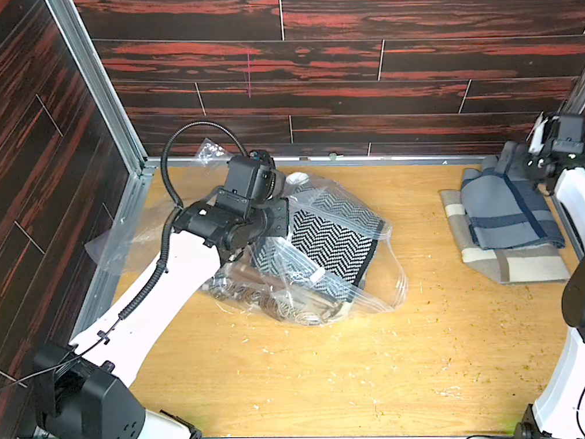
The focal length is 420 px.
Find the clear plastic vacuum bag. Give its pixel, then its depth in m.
(337, 259), 0.880 m
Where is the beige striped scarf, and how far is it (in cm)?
(538, 262), 96.6 cm
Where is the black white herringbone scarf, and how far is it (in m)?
(330, 243), 0.897 m
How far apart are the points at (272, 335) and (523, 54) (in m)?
0.854
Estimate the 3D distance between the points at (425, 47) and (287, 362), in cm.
75.3
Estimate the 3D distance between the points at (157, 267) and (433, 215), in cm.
78.4
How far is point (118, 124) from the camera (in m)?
1.114
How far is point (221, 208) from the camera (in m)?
0.605
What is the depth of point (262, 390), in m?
0.844
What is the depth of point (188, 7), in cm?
89.5
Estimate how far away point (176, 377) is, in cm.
85.5
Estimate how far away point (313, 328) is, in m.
0.912
